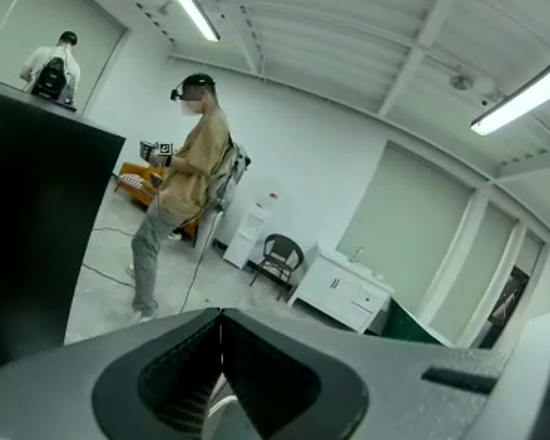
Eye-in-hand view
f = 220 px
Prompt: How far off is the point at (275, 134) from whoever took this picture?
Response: 3.307 m

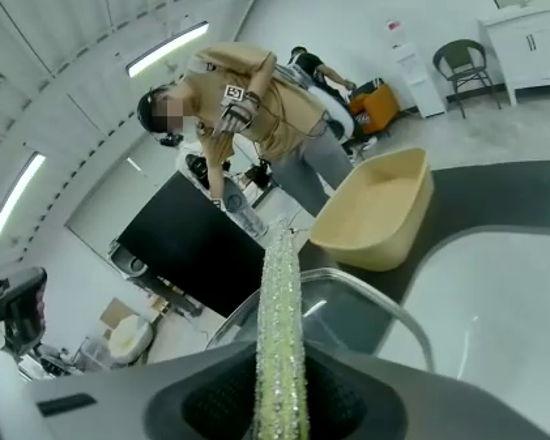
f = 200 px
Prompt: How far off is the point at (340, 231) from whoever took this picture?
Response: 0.265 m

